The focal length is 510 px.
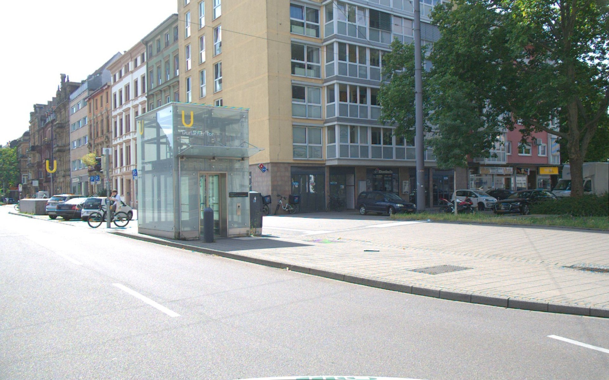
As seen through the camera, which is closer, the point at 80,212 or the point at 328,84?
the point at 80,212

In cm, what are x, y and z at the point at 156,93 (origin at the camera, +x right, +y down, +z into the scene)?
(-1515, -882, 5086)

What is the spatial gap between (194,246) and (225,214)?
293cm

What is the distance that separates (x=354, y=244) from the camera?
15.5m

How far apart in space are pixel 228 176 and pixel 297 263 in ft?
24.0

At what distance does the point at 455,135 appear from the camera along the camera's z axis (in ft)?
76.9

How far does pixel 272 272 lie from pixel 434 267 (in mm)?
3280

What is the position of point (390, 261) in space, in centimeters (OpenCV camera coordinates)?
(181, 158, 1141)

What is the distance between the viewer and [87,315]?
22.6 ft

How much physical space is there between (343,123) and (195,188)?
65.0 feet

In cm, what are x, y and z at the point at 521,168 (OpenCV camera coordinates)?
(2016, -168, 4859)

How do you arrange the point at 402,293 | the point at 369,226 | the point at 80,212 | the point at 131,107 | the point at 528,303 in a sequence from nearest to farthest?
the point at 528,303 < the point at 402,293 < the point at 369,226 < the point at 80,212 < the point at 131,107

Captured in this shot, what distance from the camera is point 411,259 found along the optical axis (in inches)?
460

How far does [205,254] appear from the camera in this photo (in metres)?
13.5

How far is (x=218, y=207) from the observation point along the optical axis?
17970 millimetres

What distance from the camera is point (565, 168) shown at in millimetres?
34769

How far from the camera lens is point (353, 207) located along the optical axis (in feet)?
125

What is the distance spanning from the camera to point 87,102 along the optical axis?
75.1 metres

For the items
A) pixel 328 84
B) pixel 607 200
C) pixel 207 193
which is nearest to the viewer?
pixel 207 193

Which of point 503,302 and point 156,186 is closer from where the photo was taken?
point 503,302

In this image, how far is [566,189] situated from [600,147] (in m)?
5.34

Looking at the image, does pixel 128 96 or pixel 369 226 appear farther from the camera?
pixel 128 96

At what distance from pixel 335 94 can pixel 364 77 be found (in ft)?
9.52
